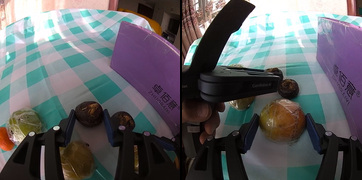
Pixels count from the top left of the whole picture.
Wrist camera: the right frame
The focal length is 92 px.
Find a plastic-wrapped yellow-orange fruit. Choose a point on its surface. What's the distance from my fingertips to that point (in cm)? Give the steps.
Where the fingertips would meet: at (282, 118), depth ≈ 12.9 cm
Plastic-wrapped yellow-orange fruit: at (281, 121), depth ≈ 9.6 cm
Ahead = object depth − fingertip depth = 9.6 − 12.9 = -3.3 cm
Right of the fingertips ≈ -0.2 cm
Down from the fingertips ≈ -0.5 cm
Distance = √(ahead² + right² + down²) = √((-3.3)² + (-0.2)² + (-0.5)²) = 3.3 cm
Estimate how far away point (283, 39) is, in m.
0.41
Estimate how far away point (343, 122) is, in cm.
11.1
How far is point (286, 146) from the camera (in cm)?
10.4
